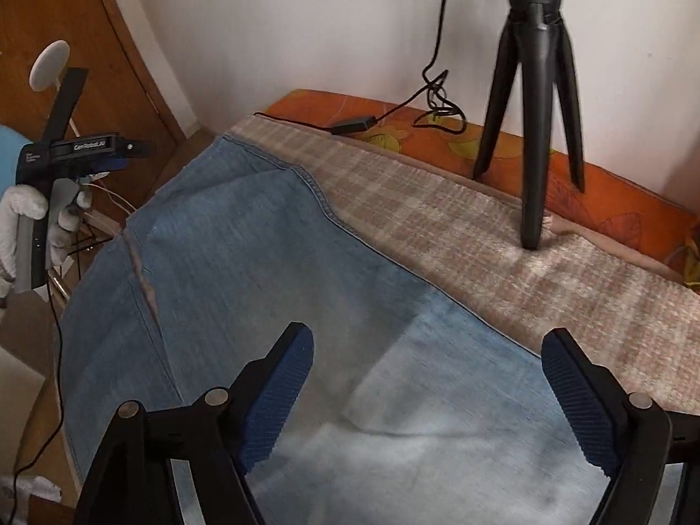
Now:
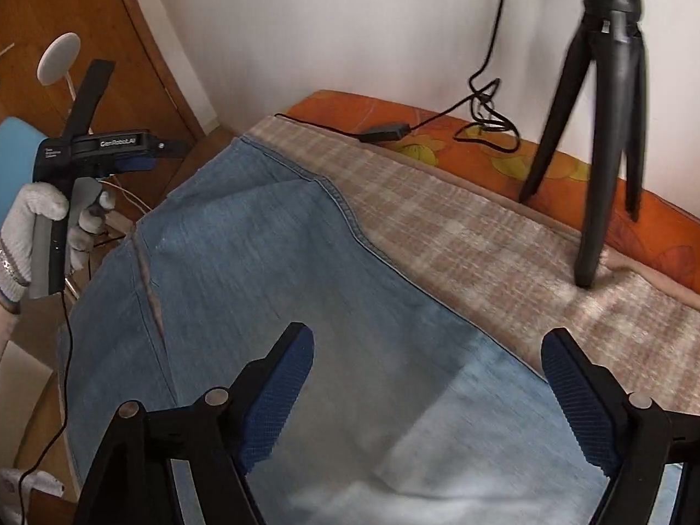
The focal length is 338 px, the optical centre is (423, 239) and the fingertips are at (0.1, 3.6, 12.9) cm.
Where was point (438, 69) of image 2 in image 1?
[399, 65]
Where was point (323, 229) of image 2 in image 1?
[298, 210]
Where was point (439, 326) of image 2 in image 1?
[397, 284]
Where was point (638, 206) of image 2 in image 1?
[582, 178]
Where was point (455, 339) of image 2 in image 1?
[411, 294]
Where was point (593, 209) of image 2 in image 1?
[529, 179]
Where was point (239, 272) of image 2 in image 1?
[225, 252]
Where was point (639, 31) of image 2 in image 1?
[561, 19]
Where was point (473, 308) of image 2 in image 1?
[428, 269]
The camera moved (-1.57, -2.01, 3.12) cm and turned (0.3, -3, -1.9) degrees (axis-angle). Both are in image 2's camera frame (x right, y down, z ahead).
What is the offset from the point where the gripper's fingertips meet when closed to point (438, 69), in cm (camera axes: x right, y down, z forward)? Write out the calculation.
In image 1: (399, 65)
Lens distortion: too large to triangulate
Estimated depth: about 29.9 cm
Right of the camera: about 1.4 cm
Down from the camera: about -16.6 cm
Offset = (right, down, depth) - fingertips = (1.4, -16.6, 29.9) - (0.1, 3.6, 12.9) = (1.3, -20.2, 17.0) cm
If I closed now, would that point be between the fingertips? no
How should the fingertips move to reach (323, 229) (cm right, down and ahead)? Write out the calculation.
In image 1: (298, 210)
Lens distortion: too large to triangulate
Estimated depth: about 25.3 cm
Right of the camera: about -7.7 cm
Down from the camera: about -0.8 cm
Offset = (right, down, depth) - fingertips = (-7.7, -0.8, 25.3) - (0.1, 3.6, 12.9) = (-7.8, -4.4, 12.4) cm
If I closed now, would that point be between the fingertips? no
